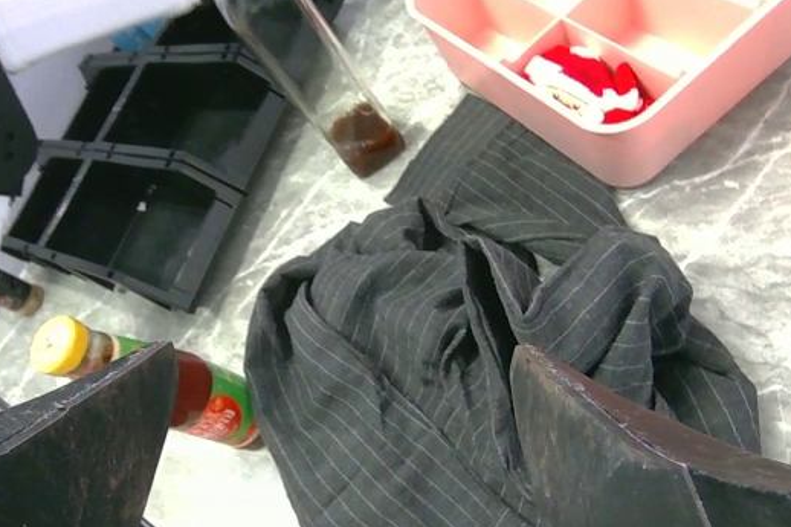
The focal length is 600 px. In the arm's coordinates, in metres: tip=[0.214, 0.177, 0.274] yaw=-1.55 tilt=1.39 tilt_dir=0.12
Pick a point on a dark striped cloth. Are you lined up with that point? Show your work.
Dark striped cloth: pixel (385, 333)
Spot straight below the gripper: (567, 502)
Error right in the image ~ -0.096 m
Error up in the image ~ 0.111 m
Image right, in the arm's axes = (cos(yaw), sin(yaw)) = (cos(-1.55), sin(-1.55)) = (0.021, -1.000)
Image up, in the arm's axes = (-sin(yaw), cos(yaw)) = (1.000, 0.021)
Move = error right * image right + error up * image up = -0.096 * (0.021, -1.000) + 0.111 * (1.000, 0.021) = (0.109, 0.098) m
New position = tip + move = (0.214, 0.177) + (0.109, 0.098) = (0.323, 0.275) m
Length of the move = sqrt(0.109**2 + 0.098**2) = 0.147 m
Lined up (within 0.02 m)? 0.147 >= 0.02, so no
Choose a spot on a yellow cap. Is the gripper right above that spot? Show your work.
Yellow cap: pixel (60, 344)
Spot straight below the gripper: (567, 502)
Error right in the image ~ -0.222 m
Error up in the image ~ 0.072 m
Image right, in the arm's axes = (cos(yaw), sin(yaw)) = (cos(-1.55), sin(-1.55)) = (0.021, -1.000)
Image up, in the arm's axes = (-sin(yaw), cos(yaw)) = (1.000, 0.021)
Move = error right * image right + error up * image up = -0.222 * (0.021, -1.000) + 0.072 * (1.000, 0.021) = (0.067, 0.224) m
New position = tip + move = (0.214, 0.177) + (0.067, 0.224) = (0.281, 0.401) m
Length of the move = sqrt(0.067**2 + 0.224**2) = 0.234 m
Lined up (within 0.02 m)? 0.234 >= 0.02, so no
